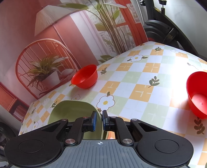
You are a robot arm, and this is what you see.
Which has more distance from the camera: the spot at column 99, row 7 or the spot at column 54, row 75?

the spot at column 54, row 75

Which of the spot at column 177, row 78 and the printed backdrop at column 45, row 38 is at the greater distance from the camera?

the printed backdrop at column 45, row 38

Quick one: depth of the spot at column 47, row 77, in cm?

about 57.2 centimeters

